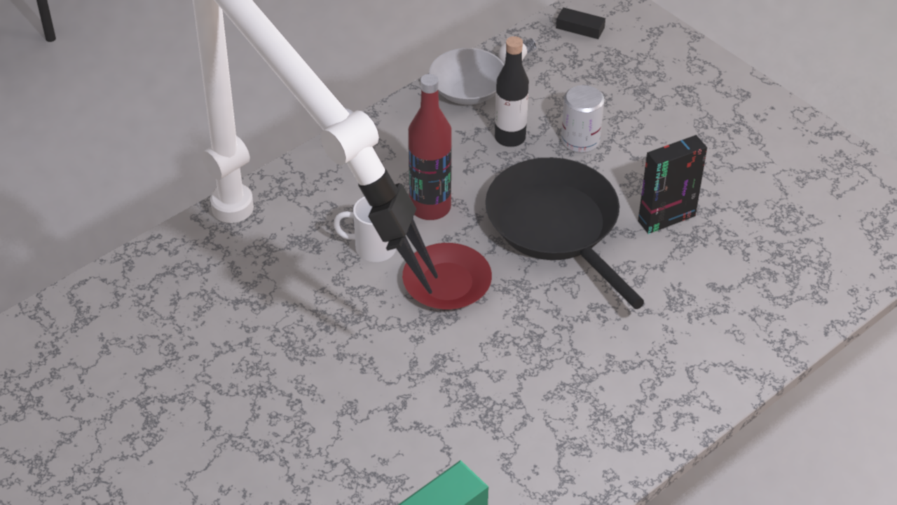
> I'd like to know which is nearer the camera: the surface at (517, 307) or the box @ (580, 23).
The surface at (517, 307).
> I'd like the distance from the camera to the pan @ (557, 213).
2.83 meters.
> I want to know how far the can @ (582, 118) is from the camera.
2.87 meters.
